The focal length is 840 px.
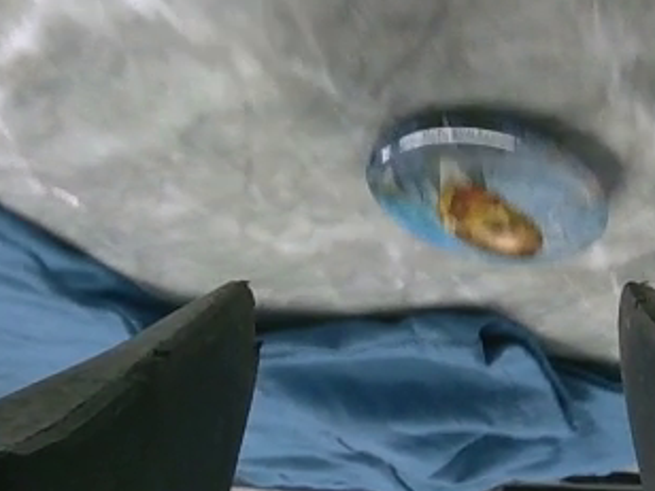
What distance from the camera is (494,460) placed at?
0.263 meters

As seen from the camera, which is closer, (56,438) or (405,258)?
(56,438)

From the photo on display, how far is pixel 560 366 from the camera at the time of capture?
23.6cm

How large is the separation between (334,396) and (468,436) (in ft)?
0.148

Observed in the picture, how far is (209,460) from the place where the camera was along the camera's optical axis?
0.129m

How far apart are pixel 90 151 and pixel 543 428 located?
0.468ft

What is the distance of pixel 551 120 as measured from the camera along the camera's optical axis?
0.423 ft

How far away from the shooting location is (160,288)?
9.93 inches

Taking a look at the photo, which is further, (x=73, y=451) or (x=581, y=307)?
(x=581, y=307)

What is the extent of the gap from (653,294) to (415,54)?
0.055 m

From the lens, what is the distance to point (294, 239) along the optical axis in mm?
197

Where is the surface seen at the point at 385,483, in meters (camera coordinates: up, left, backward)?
(-0.112, -0.028, -0.400)

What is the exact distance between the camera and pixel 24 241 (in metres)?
0.226

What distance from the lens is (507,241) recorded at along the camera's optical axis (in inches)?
6.08

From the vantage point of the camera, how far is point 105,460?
0.312 feet

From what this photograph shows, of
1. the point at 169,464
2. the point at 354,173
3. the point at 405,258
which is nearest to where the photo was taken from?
the point at 169,464

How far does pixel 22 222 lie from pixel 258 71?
10.9 centimetres

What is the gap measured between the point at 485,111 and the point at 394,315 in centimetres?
10.8

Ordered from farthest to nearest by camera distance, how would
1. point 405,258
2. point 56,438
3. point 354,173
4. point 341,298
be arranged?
point 341,298 → point 405,258 → point 354,173 → point 56,438

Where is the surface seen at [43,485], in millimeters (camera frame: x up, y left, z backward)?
(-22, 26, -83)

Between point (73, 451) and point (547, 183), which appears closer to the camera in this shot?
point (73, 451)

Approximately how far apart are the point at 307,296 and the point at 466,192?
0.310 ft

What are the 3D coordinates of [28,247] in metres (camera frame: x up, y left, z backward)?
(0.000, 0.075, -0.229)
